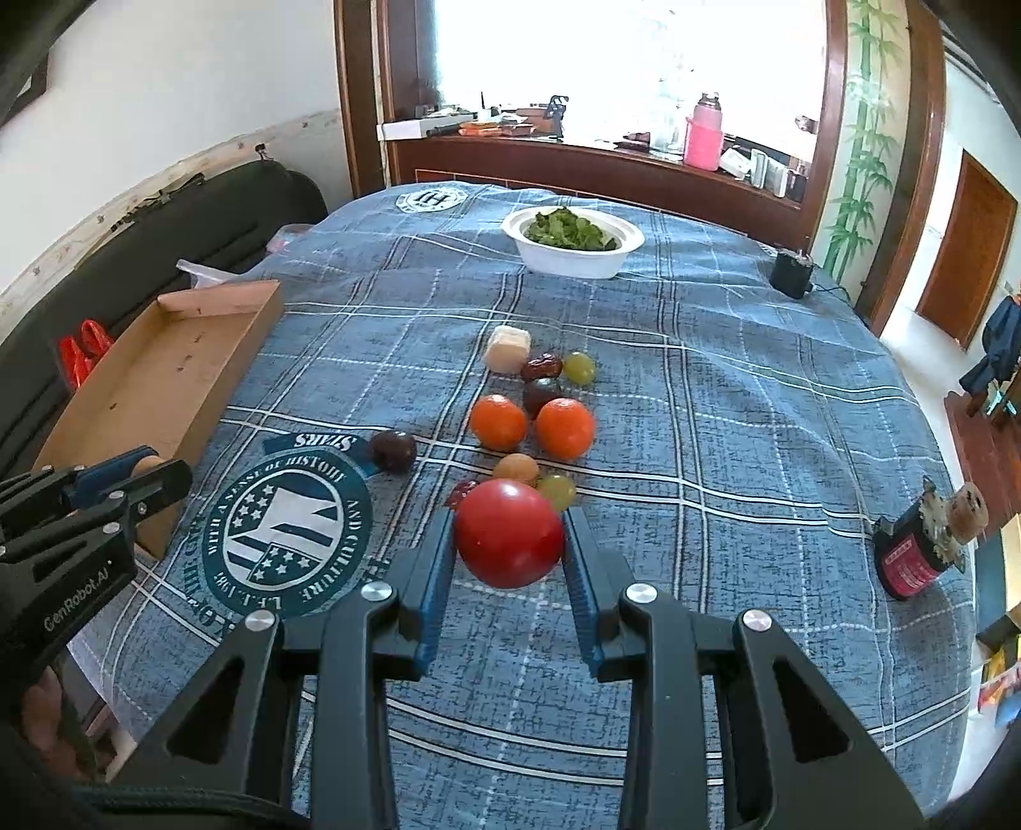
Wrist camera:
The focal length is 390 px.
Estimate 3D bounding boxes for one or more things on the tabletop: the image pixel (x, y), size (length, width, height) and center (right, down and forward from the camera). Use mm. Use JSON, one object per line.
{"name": "dark purple grape", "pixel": [392, 451], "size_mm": [25, 17, 19], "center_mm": [-68, 23, 223]}

